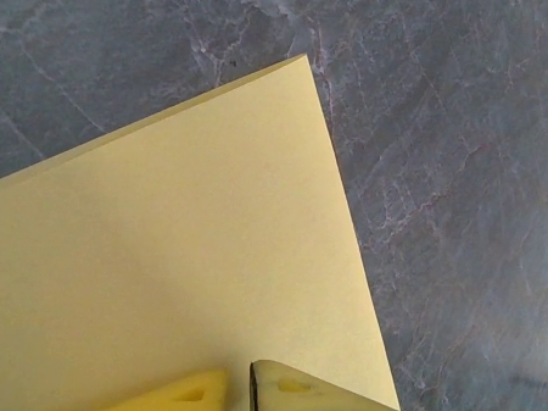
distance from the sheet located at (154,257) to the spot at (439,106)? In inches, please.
4.2 in
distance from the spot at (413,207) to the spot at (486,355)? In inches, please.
3.2 in
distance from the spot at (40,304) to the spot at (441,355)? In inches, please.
5.3 in
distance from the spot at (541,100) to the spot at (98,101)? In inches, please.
7.9 in
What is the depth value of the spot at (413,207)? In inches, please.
5.7 in
